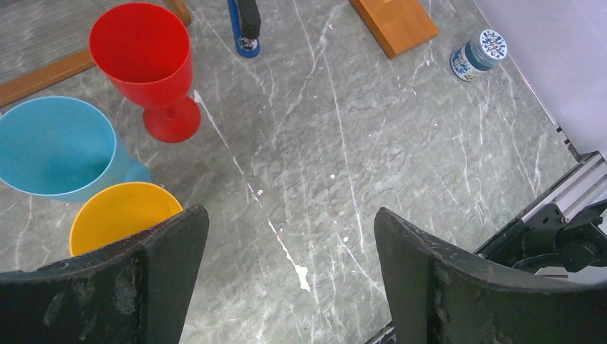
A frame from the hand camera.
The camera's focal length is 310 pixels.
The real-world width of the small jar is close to 6 cm.
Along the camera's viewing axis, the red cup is 32 cm out.
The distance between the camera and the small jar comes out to 53 cm.
